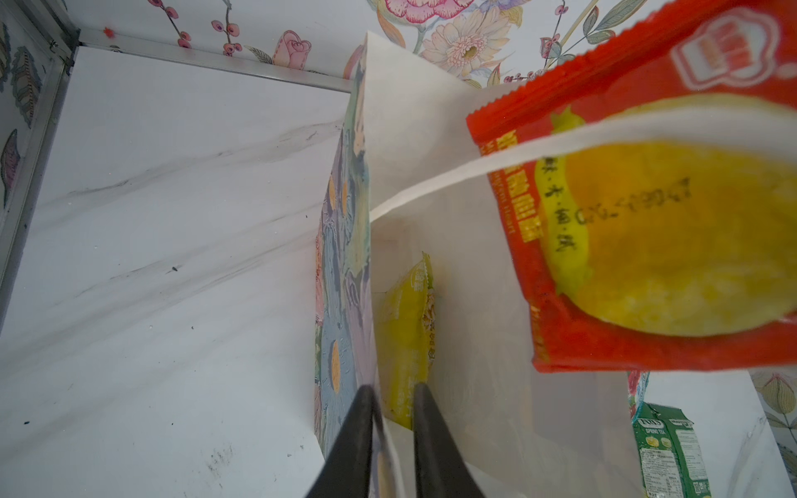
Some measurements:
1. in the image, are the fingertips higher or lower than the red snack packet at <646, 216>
Lower
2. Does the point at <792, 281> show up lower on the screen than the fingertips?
No
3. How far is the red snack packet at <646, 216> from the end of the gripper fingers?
Around 3.5 inches
